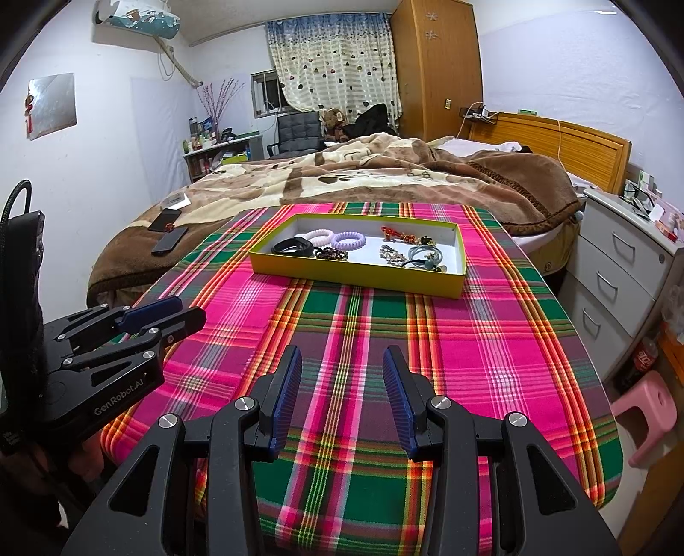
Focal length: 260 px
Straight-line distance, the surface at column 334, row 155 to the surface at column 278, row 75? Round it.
The vector from the surface at column 334, row 155 to the surface at column 278, row 75 has a length of 171 cm.
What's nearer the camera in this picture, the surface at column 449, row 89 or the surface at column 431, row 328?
In the comparison between the surface at column 449, row 89 and the surface at column 431, row 328, the closer to the camera is the surface at column 431, row 328.
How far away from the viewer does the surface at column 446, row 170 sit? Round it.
The estimated depth of the surface at column 446, row 170 from the camera is 108 cm.
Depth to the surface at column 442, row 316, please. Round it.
The depth of the surface at column 442, row 316 is 26 cm.
